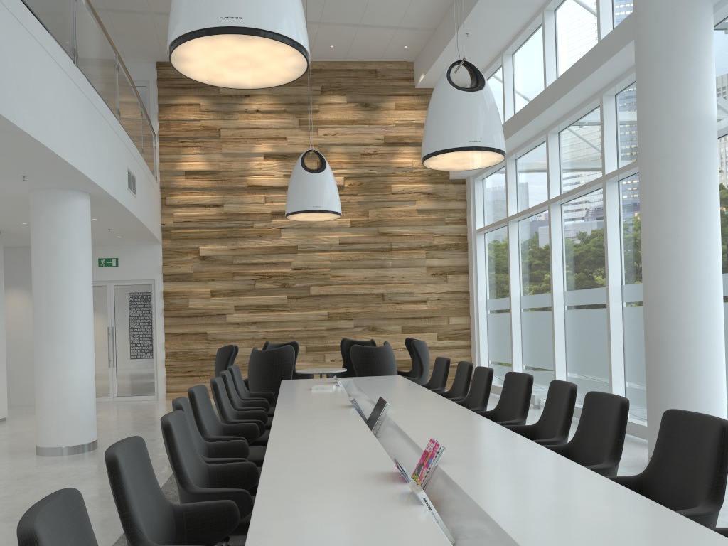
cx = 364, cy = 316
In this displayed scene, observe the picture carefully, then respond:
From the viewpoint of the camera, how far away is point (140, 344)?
41.2 ft

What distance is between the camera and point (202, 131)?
41.1 ft

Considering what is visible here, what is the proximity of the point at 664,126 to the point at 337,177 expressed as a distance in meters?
7.89

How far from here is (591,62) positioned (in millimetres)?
7479

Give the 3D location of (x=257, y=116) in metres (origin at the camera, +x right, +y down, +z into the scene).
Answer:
(-2.14, -4.00, 12.63)

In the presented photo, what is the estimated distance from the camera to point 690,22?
216 inches

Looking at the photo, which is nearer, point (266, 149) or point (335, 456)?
point (335, 456)

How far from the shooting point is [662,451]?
10.1 ft

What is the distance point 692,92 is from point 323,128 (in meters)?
8.30

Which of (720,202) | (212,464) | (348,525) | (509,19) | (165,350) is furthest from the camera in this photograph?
(165,350)

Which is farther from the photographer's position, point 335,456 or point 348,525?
point 335,456

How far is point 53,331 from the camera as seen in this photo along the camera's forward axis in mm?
7267

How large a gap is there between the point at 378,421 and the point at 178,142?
9612mm

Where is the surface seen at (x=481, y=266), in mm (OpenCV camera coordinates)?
(2356, -1010, 12625)

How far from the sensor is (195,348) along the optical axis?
491 inches

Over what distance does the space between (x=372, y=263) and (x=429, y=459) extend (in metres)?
9.81

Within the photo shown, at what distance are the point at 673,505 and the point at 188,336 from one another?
424 inches

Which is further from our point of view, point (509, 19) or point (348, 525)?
point (509, 19)

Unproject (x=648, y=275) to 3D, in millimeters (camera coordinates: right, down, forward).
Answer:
(2600, -376, 5757)

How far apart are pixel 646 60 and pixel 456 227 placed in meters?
7.23

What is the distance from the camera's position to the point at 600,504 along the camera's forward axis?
7.70 feet

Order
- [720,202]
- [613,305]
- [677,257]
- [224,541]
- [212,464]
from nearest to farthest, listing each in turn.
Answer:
1. [224,541]
2. [212,464]
3. [677,257]
4. [720,202]
5. [613,305]

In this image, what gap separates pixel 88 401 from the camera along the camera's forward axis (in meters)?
7.49
